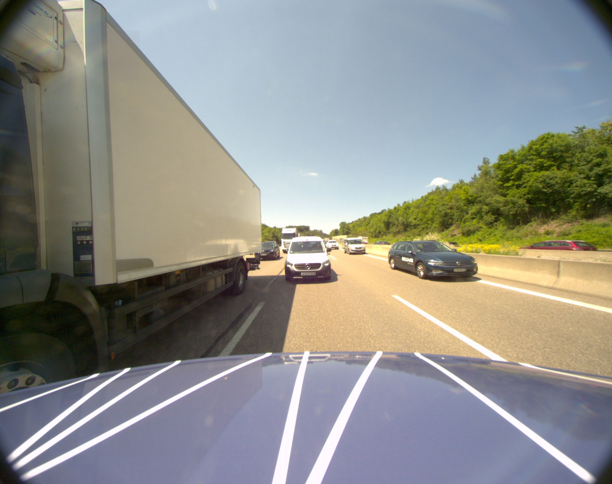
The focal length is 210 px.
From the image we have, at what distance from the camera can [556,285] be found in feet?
19.2

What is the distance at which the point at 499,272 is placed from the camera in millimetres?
7665

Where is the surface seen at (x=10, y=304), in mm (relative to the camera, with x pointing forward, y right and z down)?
(1510, -2087, 421)

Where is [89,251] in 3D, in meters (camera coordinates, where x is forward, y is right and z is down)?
(2.02, -2.05, 0.07)

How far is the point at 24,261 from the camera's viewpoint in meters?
1.66

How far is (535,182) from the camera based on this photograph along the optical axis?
106 feet

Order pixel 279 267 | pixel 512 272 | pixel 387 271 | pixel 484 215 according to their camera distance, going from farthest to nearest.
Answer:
1. pixel 484 215
2. pixel 279 267
3. pixel 387 271
4. pixel 512 272

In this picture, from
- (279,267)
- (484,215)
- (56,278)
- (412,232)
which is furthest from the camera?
(412,232)

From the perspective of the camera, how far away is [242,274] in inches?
268

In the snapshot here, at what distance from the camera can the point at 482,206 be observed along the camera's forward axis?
43.7m

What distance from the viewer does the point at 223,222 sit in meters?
5.22

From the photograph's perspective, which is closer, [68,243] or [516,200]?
[68,243]

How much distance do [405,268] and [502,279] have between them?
3.16 m

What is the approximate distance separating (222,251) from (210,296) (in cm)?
105

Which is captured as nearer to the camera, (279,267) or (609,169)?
(279,267)

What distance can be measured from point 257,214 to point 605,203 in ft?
144

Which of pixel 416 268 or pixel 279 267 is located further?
pixel 279 267

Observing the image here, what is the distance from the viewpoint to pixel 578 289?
5.39 m

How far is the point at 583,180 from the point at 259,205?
42449mm

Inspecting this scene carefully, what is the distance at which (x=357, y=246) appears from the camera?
22.9 meters

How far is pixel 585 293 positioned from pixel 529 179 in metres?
43.0

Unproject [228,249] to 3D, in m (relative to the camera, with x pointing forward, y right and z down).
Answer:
(5.50, -2.01, 0.12)

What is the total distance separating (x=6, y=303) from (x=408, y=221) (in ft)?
275
